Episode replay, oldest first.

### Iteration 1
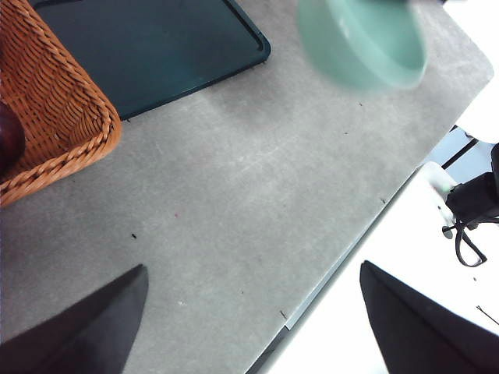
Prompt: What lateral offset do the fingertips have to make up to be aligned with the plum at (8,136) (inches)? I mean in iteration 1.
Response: left by 6.9 inches


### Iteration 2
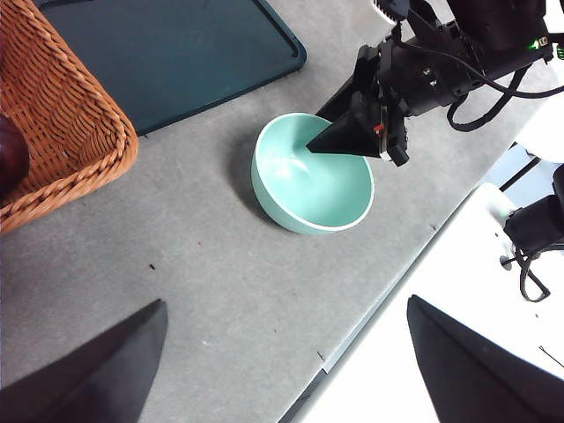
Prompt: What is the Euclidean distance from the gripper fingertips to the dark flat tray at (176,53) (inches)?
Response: 14.4 inches

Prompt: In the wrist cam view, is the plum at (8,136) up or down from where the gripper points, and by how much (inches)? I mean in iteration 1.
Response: up by 0.7 inches

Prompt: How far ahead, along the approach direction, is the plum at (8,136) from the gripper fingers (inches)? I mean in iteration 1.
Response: 5.6 inches

